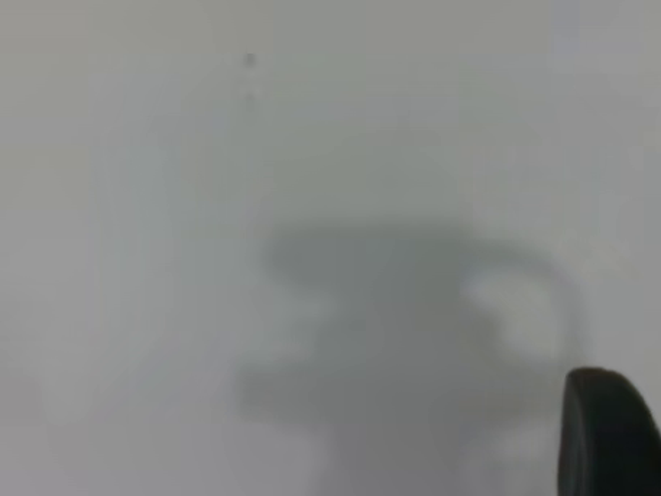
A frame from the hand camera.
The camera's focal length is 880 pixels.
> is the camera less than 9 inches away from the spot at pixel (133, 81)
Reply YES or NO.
NO.
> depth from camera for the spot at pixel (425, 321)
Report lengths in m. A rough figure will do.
It's roughly 0.43 metres from the lens.
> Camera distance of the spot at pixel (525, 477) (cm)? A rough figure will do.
Roughly 42 centimetres.
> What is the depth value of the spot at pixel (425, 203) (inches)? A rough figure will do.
The spot at pixel (425, 203) sits about 17 inches away.
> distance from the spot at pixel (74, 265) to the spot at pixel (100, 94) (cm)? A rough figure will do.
I'd say 9 centimetres.
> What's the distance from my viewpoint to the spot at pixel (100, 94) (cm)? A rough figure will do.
The spot at pixel (100, 94) sits about 46 centimetres away.
